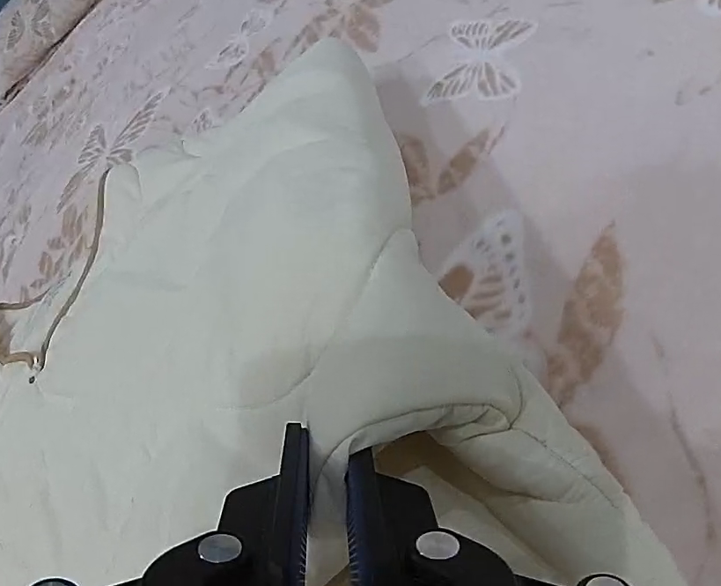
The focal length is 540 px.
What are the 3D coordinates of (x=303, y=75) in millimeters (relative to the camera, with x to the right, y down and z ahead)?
(-26, -102, 242)

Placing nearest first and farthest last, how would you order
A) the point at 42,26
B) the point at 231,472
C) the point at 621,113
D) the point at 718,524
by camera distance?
the point at 718,524 → the point at 231,472 → the point at 621,113 → the point at 42,26

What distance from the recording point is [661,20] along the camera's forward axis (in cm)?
20.0

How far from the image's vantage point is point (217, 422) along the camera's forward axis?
17.7 centimetres

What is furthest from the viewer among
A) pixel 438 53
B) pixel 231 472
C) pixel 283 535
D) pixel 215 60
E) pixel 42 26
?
pixel 42 26

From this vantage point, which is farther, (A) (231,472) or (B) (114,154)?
(B) (114,154)

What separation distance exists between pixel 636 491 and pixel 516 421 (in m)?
0.05

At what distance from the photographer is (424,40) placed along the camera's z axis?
10.96 inches

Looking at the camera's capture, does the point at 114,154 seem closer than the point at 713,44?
No

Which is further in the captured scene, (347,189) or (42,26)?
(42,26)

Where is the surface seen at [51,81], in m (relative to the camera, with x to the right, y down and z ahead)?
(-0.564, -0.397, 0.839)

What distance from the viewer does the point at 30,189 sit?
0.56m

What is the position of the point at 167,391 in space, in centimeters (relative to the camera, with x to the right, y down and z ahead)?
(-7.5, 3.9, 20.2)

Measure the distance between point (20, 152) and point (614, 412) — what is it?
86.3 cm

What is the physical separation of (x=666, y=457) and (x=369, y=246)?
10.7 cm

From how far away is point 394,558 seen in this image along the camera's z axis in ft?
0.25

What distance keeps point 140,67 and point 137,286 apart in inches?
15.87

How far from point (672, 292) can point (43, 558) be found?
0.30 meters

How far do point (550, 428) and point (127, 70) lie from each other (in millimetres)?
611

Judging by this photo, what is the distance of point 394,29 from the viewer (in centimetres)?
29.9

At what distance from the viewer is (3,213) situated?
59.4 cm

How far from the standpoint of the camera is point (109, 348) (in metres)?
0.24

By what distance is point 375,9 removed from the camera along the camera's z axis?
324 millimetres
